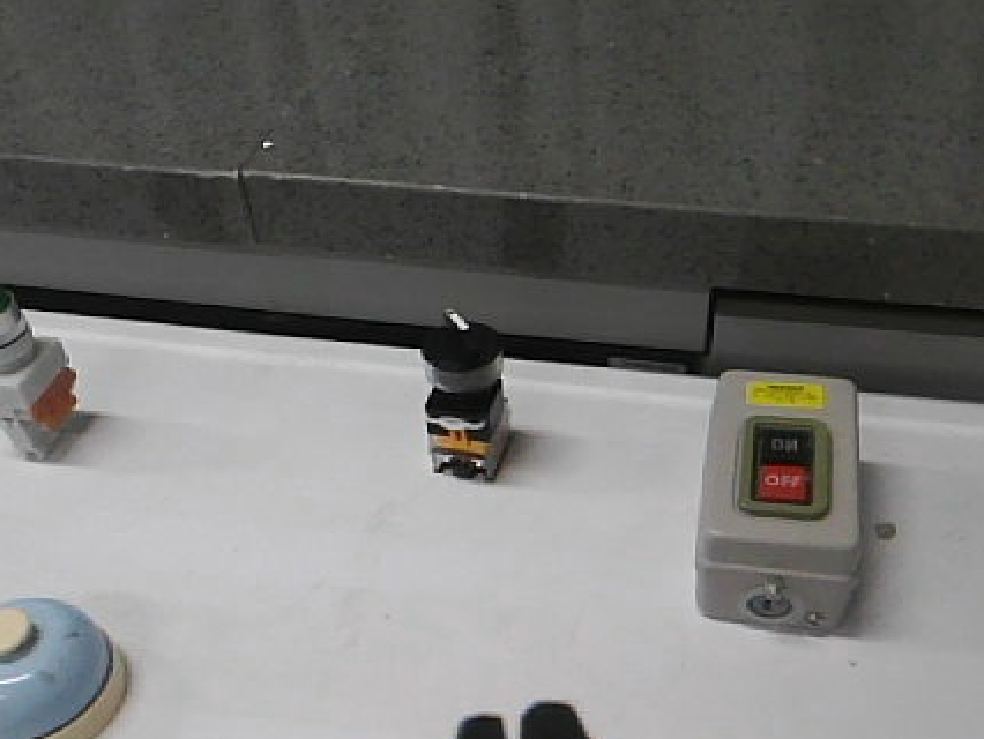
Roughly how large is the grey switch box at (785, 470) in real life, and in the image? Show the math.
True span ≈ 10.7 cm
Edges: (771, 627), (794, 374)
Span in pixels = √((794 − 771)² + (627 − 374)²) = 254 px
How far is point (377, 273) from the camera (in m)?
0.567
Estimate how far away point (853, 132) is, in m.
0.530
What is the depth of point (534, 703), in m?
0.424
